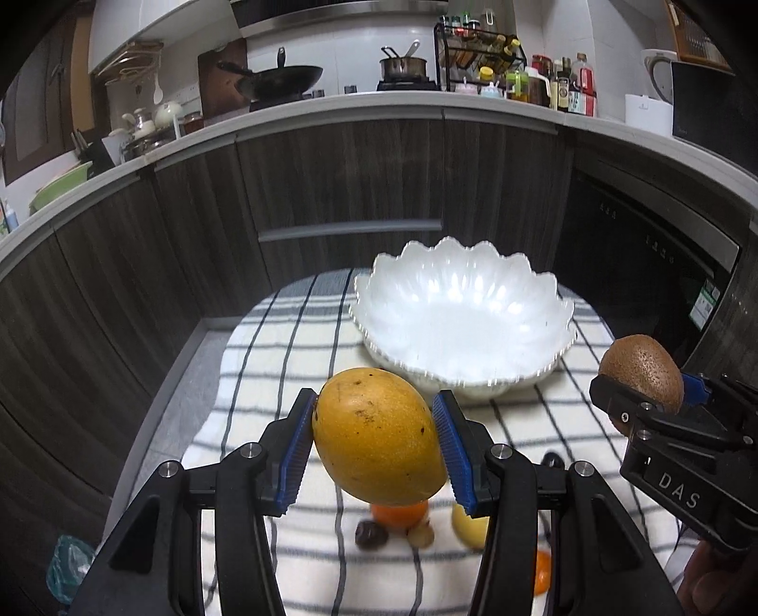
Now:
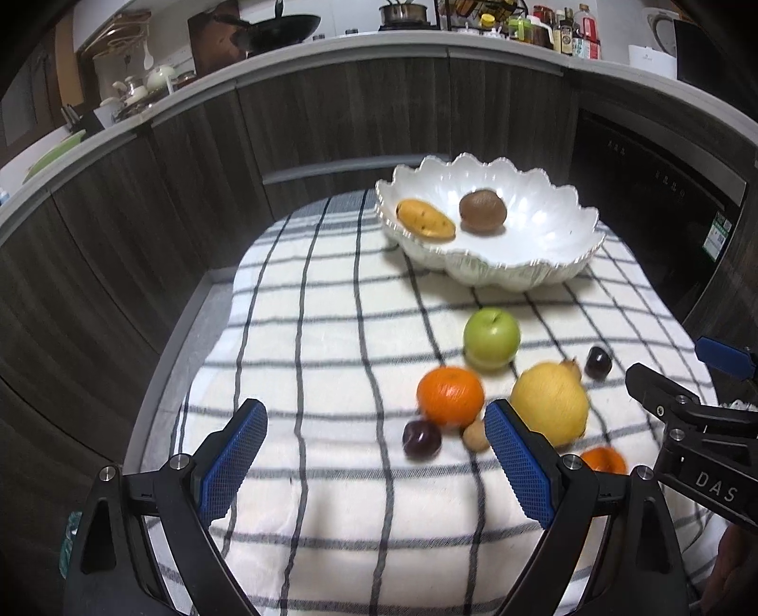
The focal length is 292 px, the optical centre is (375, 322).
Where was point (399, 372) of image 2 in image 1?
hidden
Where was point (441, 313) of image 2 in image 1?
hidden
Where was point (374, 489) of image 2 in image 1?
[329, 567]
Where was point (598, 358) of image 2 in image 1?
[549, 465]
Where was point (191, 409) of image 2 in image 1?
hidden
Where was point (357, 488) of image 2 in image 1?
[316, 565]
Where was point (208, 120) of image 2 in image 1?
[208, 171]
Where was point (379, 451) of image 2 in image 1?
[336, 539]
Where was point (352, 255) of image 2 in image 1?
[329, 347]
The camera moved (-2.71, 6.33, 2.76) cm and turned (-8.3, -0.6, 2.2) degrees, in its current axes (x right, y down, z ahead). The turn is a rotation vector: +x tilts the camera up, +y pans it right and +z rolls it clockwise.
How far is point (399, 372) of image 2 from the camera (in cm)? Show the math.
Match in image 1: hidden, so can't triangulate
Depth ≈ 24.1 cm
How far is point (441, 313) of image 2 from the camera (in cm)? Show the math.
Match in image 1: hidden, so can't triangulate
Depth ≈ 28.1 cm
